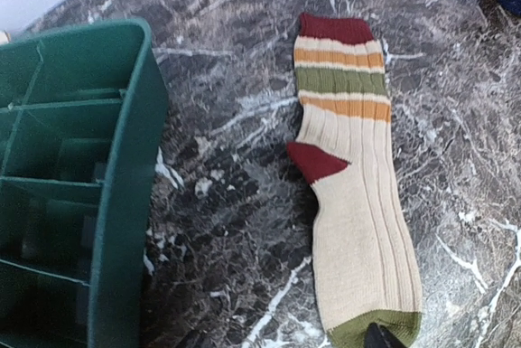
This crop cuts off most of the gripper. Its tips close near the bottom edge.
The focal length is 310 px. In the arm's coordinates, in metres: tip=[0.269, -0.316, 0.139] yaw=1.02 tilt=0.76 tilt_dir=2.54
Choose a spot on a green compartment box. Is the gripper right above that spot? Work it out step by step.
Green compartment box: pixel (103, 118)
Going straight down, the gripper lands at: (280, 312)
Error right in the image: about -0.133 m
Error up in the image: about 0.134 m
Image right, in the arm's axes = (cos(yaw), sin(yaw)) = (cos(1.02), sin(1.02)) = (0.523, 0.852)
Image up, in the arm's axes = (-sin(yaw), cos(yaw)) = (-0.852, 0.523)
Move = error right * image right + error up * image up = -0.133 * (0.523, 0.852) + 0.134 * (-0.852, 0.523) = (-0.184, -0.043) m
Target = tip + move = (0.269, -0.316) + (-0.184, -0.043) = (0.085, -0.359) m
Distance to move = sqrt((-0.184)^2 + (-0.043)^2) = 0.189 m
Lined up (within 0.02 m)? 0.189 >= 0.02, so no
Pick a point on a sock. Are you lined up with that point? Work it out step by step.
Sock: pixel (367, 282)
Going straight down, the gripper lands at: (280, 312)
Error right in the image: about 0.064 m
Error up in the image: about 0.020 m
Image right, in the arm's axes = (cos(yaw), sin(yaw)) = (cos(1.02), sin(1.02)) = (0.523, 0.852)
Image up, in the arm's axes = (-sin(yaw), cos(yaw)) = (-0.852, 0.523)
Move = error right * image right + error up * image up = 0.064 * (0.523, 0.852) + 0.020 * (-0.852, 0.523) = (0.016, 0.065) m
Target = tip + move = (0.269, -0.316) + (0.016, 0.065) = (0.285, -0.251) m
Distance to move = sqrt(0.016^2 + 0.065^2) = 0.067 m
Lined up (within 0.02 m)? 0.067 >= 0.02, so no
